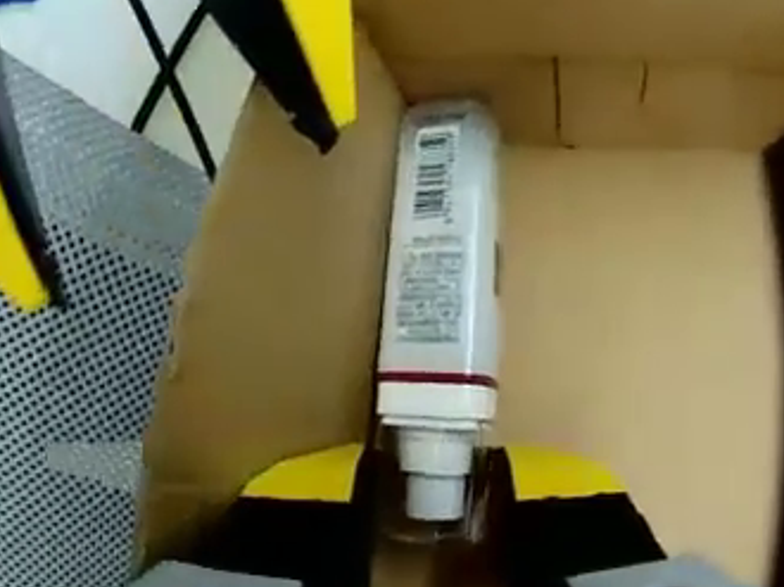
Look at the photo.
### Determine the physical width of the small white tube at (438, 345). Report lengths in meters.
Around 0.028m across.

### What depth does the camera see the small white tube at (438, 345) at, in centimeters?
Depth: 12.0cm.

